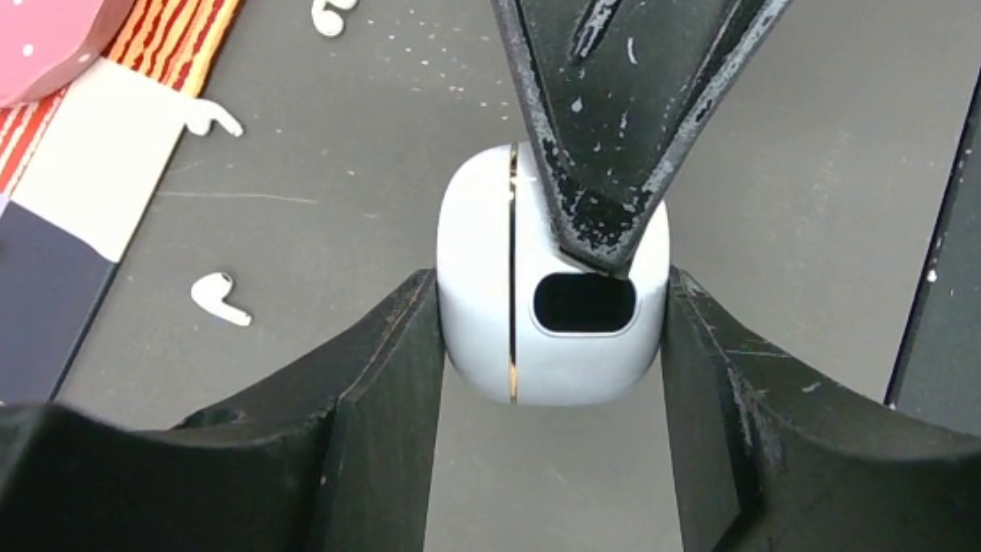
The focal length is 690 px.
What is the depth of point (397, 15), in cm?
34.4
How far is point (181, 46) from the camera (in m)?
0.36
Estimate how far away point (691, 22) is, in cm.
11.3
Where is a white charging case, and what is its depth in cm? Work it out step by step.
Location: (542, 329)
Endpoints: (438, 275), (668, 275)
Span in the image = 668 − 438 = 230 px
Actual span ≈ 4.3 cm
Distance = focal length × actual span ÷ span in the image = 690 × 4.3 ÷ 230 = 12.9 cm
